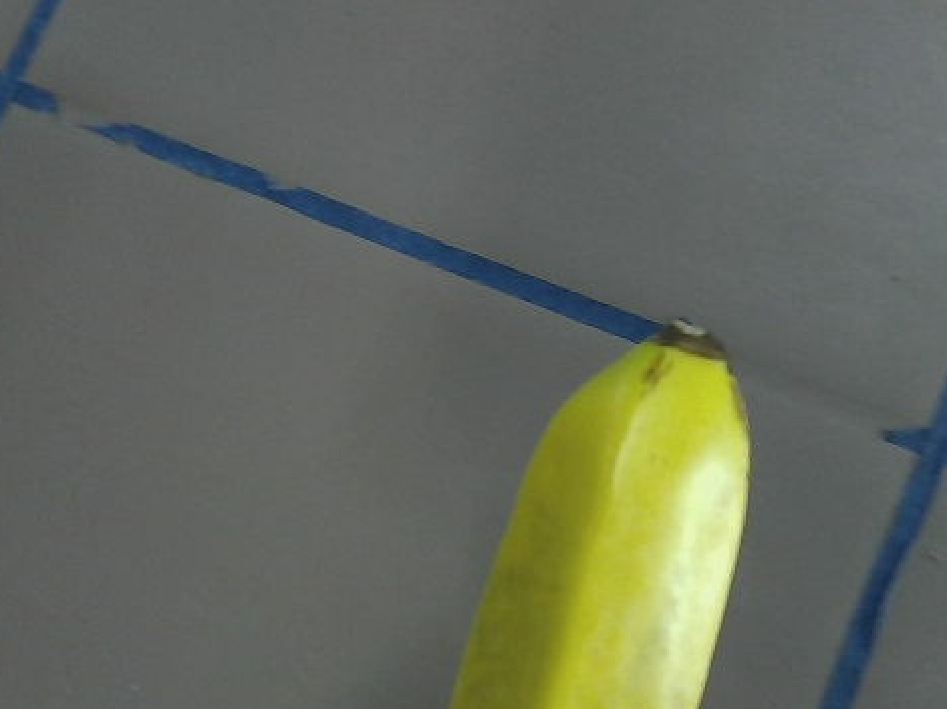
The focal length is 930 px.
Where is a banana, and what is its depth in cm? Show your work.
Location: (601, 611)
Edges: (480, 608), (709, 662)
Size in the image = √((709 − 480)² + (662 − 608)²) = 235 px
Physical size ≈ 3.6 cm
Distance from the camera = focal length × physical size / size in the image = 930 × 3.6 / 235 = 14.2 cm
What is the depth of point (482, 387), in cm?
35.2
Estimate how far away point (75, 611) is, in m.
0.36
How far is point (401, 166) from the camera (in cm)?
36.9
